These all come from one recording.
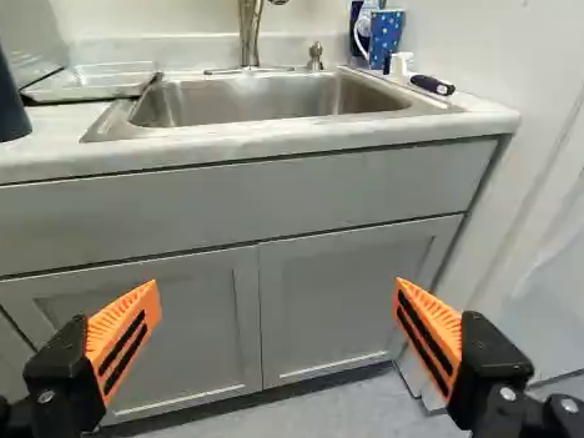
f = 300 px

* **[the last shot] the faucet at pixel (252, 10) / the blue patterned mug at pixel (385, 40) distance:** 36.3 centimetres
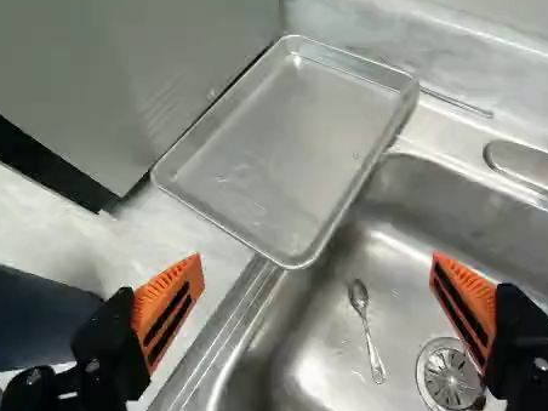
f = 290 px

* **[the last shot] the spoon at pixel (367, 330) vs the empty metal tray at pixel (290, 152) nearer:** the empty metal tray
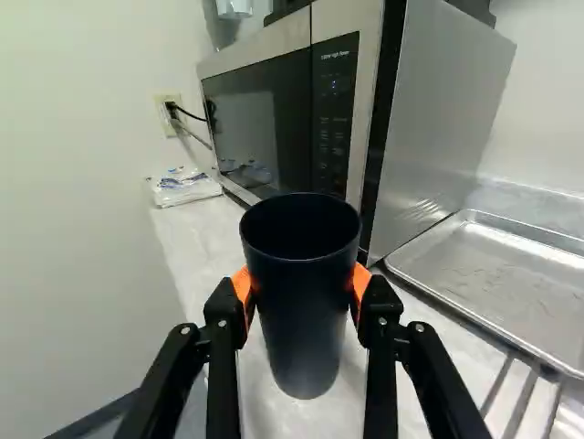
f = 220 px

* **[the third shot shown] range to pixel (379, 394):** 8.9 centimetres
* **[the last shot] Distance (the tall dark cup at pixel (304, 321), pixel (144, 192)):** 69.9 centimetres
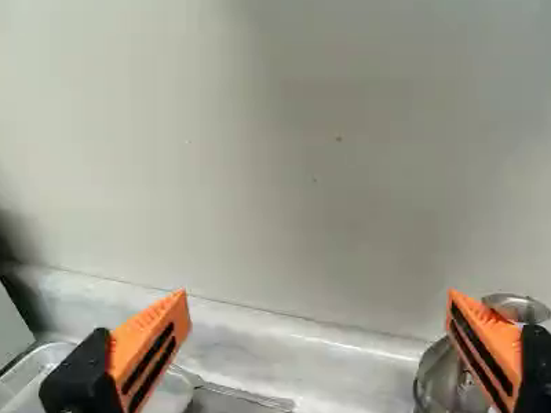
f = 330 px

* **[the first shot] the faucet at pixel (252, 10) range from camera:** 72.9 centimetres
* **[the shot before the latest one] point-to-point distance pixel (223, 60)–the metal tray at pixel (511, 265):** 60.1 centimetres
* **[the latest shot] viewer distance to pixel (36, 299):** 47.6 centimetres
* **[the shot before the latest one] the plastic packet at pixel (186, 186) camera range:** 59.9 centimetres
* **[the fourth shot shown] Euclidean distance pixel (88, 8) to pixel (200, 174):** 15.5 centimetres
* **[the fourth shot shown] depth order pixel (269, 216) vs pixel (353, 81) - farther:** pixel (269, 216)
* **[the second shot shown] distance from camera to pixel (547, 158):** 31.5 centimetres
